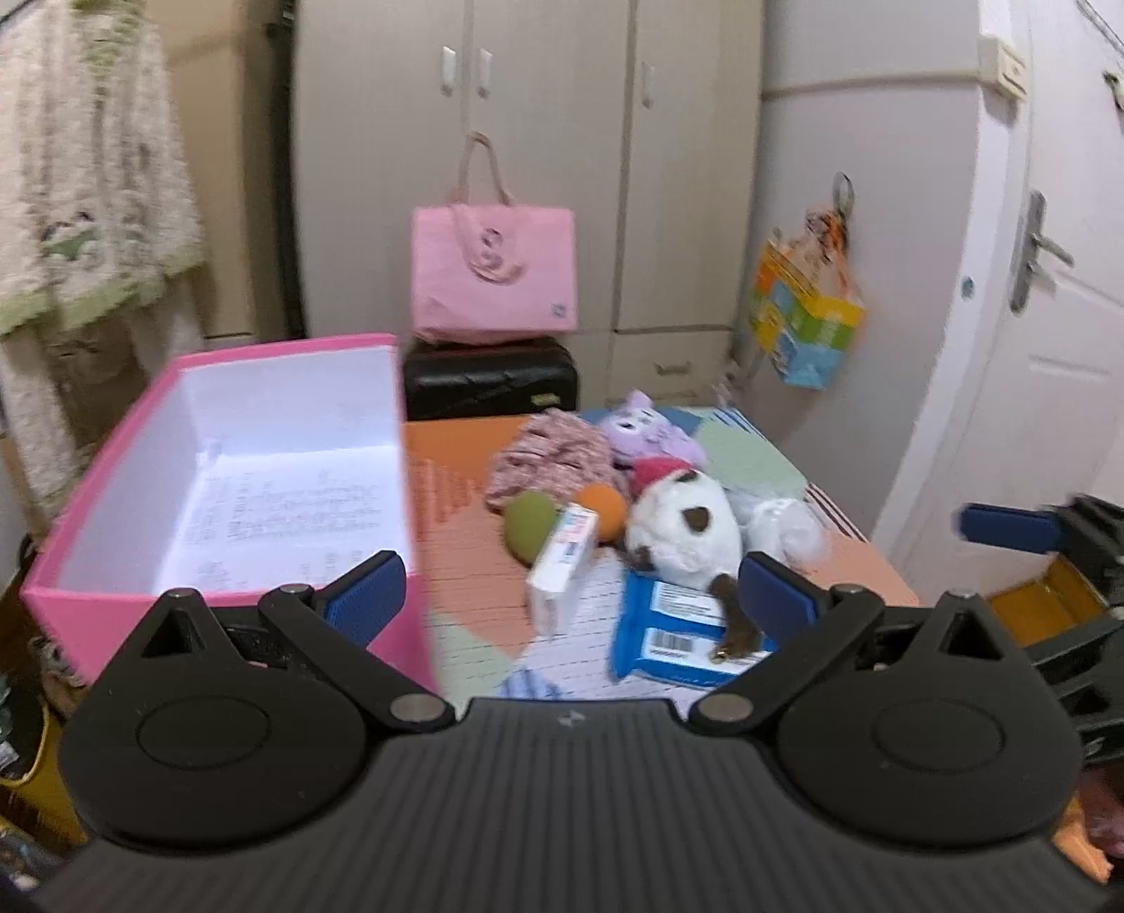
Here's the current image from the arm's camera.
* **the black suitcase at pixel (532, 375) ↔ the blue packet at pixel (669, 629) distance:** 75.4 centimeters
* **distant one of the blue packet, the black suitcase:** the black suitcase
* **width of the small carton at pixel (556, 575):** 2.8 centimeters
